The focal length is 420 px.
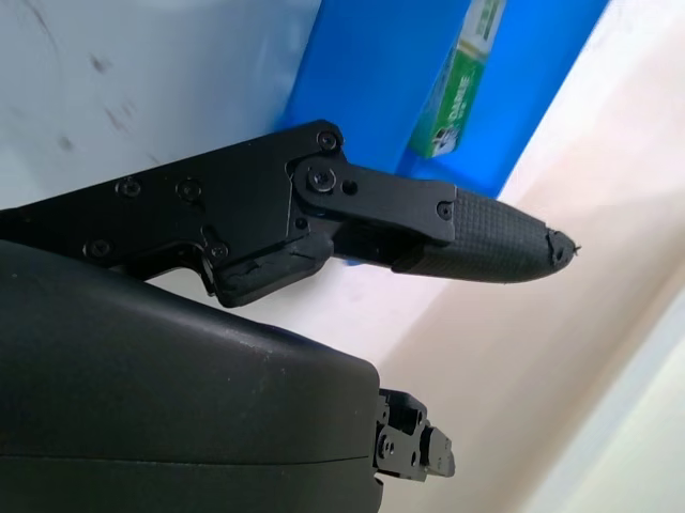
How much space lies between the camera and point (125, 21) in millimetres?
136

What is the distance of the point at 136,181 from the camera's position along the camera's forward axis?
6.8 centimetres

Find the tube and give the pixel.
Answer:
[460, 87]
